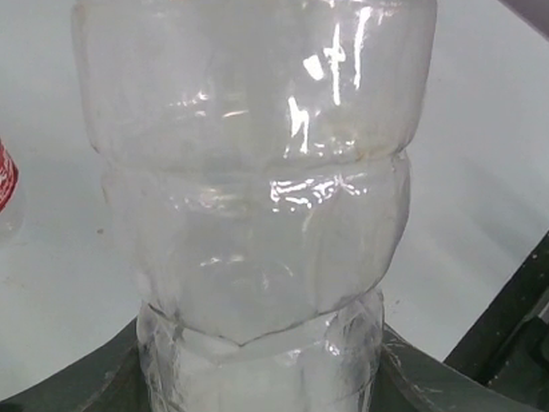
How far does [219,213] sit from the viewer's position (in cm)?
11.5

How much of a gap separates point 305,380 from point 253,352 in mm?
13

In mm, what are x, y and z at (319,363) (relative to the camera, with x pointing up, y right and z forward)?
(-35, 10, 115)

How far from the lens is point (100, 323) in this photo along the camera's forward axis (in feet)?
1.168

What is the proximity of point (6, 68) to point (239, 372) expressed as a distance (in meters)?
0.423

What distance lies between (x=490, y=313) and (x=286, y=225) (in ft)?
1.192

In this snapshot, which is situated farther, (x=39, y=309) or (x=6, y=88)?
(x=6, y=88)

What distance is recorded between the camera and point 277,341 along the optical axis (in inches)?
4.48

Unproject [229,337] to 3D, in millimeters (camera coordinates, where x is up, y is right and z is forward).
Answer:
(-29, -10, 113)

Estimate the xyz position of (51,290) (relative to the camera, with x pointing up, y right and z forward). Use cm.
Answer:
(-6.0, -15.7, 36.0)

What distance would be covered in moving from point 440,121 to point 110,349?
46.5 cm

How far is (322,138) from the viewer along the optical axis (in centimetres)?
11.9

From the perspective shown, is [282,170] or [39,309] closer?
[282,170]

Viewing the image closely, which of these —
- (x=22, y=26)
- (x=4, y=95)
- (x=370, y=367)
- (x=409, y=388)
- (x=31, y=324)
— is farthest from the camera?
(x=22, y=26)

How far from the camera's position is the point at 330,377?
0.378ft

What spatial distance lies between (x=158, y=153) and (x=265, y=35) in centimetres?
3.5

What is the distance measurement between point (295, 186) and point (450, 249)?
1.177 feet

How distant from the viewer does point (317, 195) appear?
0.391 feet

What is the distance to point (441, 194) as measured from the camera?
1.541ft

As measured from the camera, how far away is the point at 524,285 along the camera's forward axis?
1.460 ft

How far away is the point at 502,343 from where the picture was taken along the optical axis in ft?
1.356

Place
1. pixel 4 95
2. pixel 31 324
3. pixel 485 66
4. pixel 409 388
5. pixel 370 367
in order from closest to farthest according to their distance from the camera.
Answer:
1. pixel 409 388
2. pixel 370 367
3. pixel 31 324
4. pixel 4 95
5. pixel 485 66

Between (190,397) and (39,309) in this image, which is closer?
(190,397)
